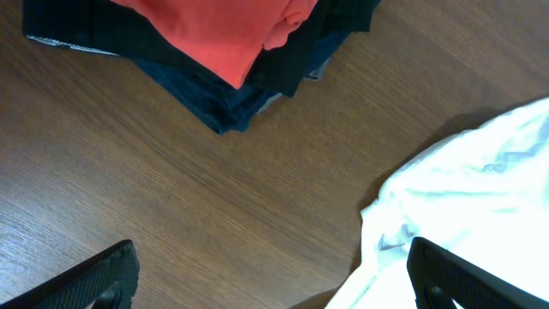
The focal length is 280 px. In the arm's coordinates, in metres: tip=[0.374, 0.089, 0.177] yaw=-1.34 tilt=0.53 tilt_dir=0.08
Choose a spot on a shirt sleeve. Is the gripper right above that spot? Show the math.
Shirt sleeve: pixel (480, 189)
Spot straight below the gripper: (257, 201)
Gap right in the picture ≈ 0.245 m
Gap up in the picture ≈ 0.014 m
Picture right, in the arm's axes = (cos(yaw), sin(yaw)) = (cos(-1.34), sin(-1.34)) = (0.229, -0.973)
Picture up, in the arm's axes = (-sin(yaw), cos(yaw)) = (0.973, 0.229)
Move = gap right · picture right + gap up · picture up = 0.245 · (0.229, -0.973) + 0.014 · (0.973, 0.229) = (0.070, -0.235) m
New position = tip + move = (0.374, 0.089) + (0.070, -0.235) = (0.444, -0.146) m
Length of the move = √(0.070² + (-0.235)²) = 0.245 m
Lined up (within 0.02 m)? 0.245 ≥ 0.02, so no
